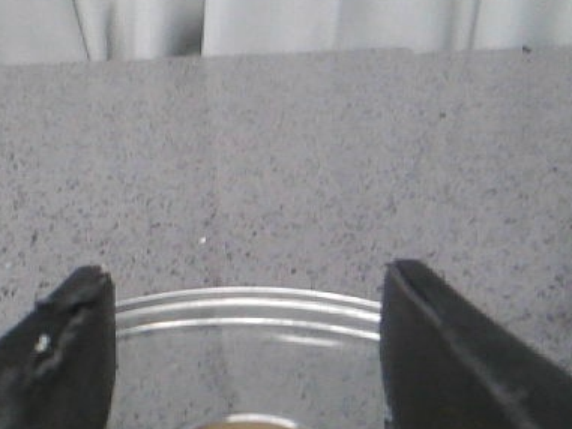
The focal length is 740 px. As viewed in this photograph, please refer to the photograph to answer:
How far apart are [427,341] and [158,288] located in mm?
187

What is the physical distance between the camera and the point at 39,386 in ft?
0.257

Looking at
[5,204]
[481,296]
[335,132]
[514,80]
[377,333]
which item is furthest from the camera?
[514,80]

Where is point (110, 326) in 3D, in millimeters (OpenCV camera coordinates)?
(-26, 16, 109)

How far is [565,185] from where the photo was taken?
0.348 m

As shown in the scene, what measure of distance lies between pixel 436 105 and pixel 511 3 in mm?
120

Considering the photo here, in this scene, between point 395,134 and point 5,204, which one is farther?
point 395,134

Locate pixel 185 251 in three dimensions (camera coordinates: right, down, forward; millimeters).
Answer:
(-40, 14, 291)

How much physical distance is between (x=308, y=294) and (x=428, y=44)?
0.282 m

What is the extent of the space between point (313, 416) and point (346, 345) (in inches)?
1.28

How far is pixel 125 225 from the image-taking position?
0.304 metres

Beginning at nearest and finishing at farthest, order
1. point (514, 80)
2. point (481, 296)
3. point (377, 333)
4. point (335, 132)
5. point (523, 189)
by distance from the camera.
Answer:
point (377, 333), point (481, 296), point (523, 189), point (335, 132), point (514, 80)

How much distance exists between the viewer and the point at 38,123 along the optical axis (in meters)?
0.379

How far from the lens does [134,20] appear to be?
457mm

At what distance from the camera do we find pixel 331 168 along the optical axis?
0.352 metres

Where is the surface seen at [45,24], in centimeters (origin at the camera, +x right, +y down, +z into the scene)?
(-14.7, -11.6, 44.0)

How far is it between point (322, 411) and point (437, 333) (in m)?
0.142

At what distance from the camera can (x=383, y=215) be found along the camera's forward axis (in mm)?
320

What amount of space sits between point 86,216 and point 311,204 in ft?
0.316

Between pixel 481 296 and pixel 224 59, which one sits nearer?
pixel 481 296

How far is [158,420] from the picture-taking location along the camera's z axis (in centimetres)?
22.1

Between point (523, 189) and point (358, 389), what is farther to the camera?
point (523, 189)

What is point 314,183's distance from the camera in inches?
13.35
